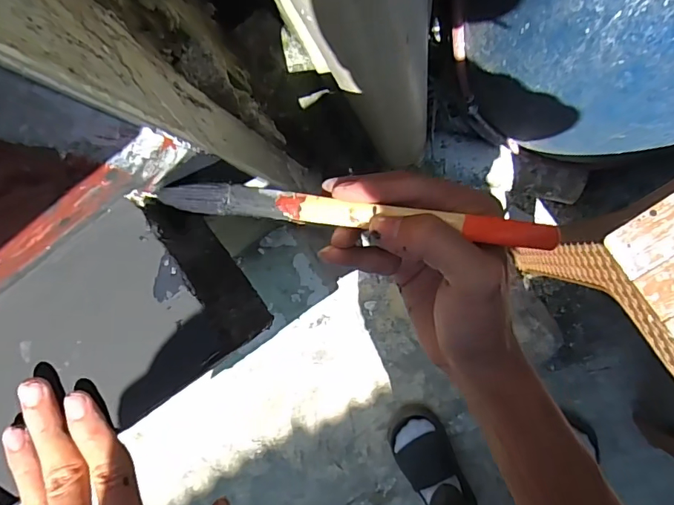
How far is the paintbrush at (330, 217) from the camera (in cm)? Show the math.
Opposite edges: (147, 195), (560, 239)
True size across the line of sight ~ 21.2 cm
Size in the image = sqrt((560 - 147)**2 + (239 - 195)**2) = 415 px
Focal length ~ 460 px
Depth = focal length * true size / size in the image = 460 * 21.2 / 415 = 23.5 cm
